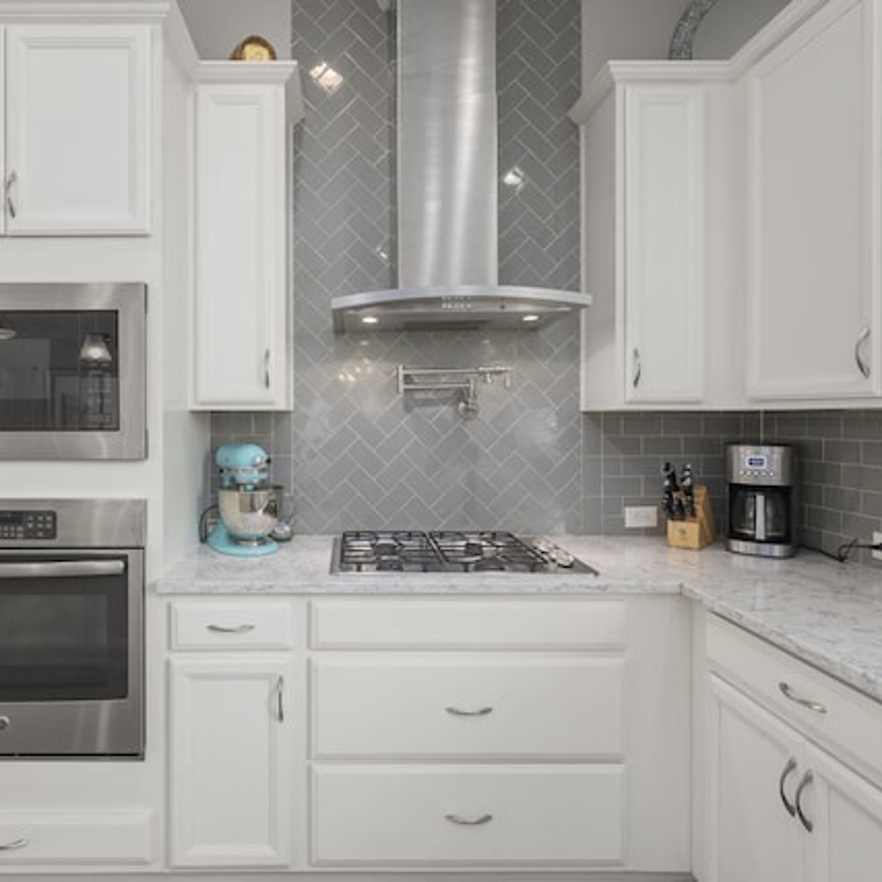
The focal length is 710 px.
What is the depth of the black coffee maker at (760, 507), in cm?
225.4
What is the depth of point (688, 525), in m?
2.42
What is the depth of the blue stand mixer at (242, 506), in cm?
228.5
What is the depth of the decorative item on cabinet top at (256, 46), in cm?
232.6
